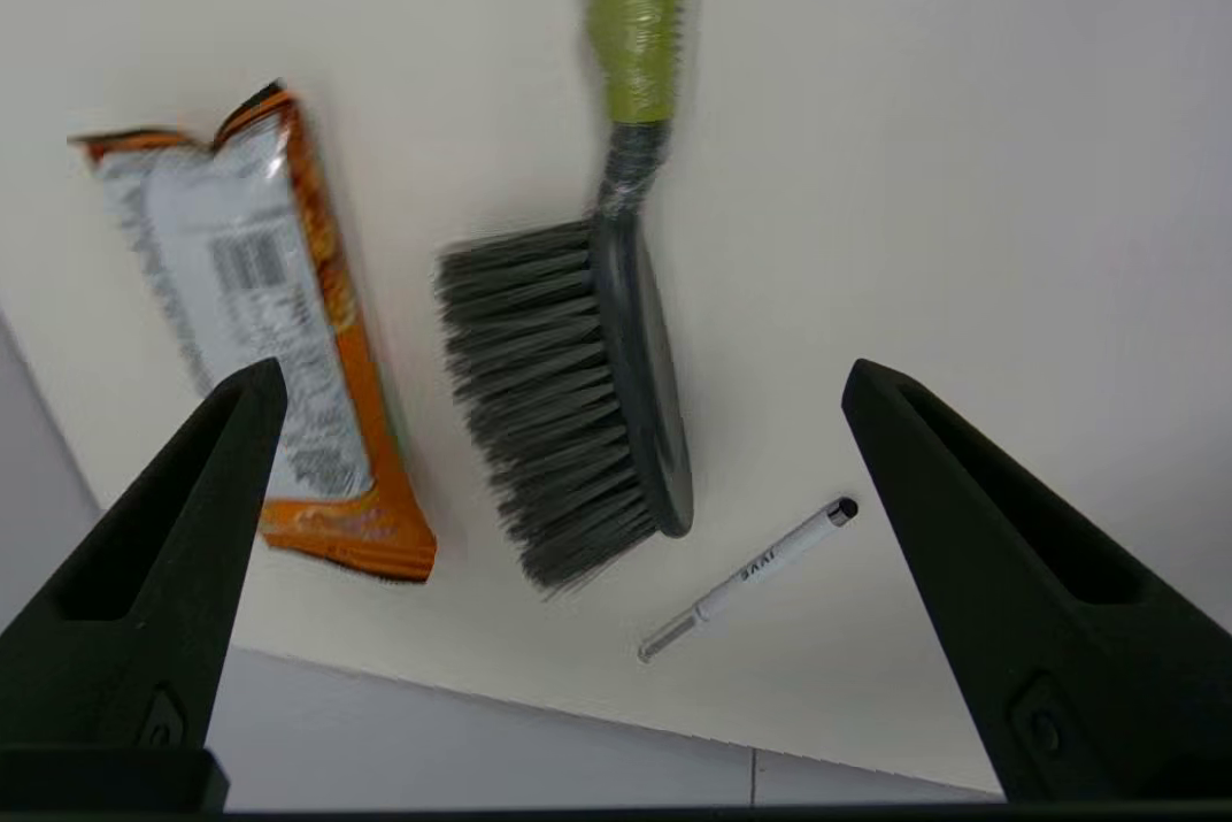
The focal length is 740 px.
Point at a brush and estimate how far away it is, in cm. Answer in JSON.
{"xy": [546, 291], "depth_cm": 25.2}
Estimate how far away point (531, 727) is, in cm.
42.5
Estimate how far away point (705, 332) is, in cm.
27.9
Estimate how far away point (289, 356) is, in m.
0.29
